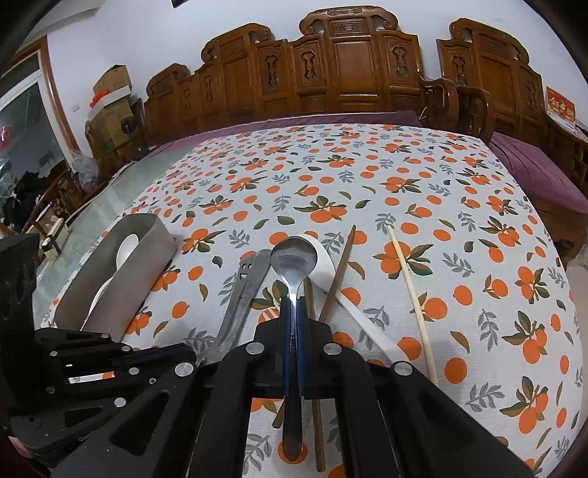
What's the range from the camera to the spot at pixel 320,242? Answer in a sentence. The spot at pixel 320,242 is at a depth of 239mm.
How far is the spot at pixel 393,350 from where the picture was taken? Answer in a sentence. From the lens, the spot at pixel 393,350 is about 143mm away.
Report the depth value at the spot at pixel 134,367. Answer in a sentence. From where the picture was taken, the spot at pixel 134,367 is about 101mm away.
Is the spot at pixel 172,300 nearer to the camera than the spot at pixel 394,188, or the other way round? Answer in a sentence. Depth-wise, of the spot at pixel 394,188 and the spot at pixel 172,300, the nearer is the spot at pixel 172,300.
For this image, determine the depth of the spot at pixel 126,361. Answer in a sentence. The depth at the spot at pixel 126,361 is 103mm.
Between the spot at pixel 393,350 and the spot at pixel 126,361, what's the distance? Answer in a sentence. distance from the spot at pixel 393,350 to the spot at pixel 126,361 is roughly 186mm
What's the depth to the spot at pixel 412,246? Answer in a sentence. The camera is separated from the spot at pixel 412,246 by 209mm.
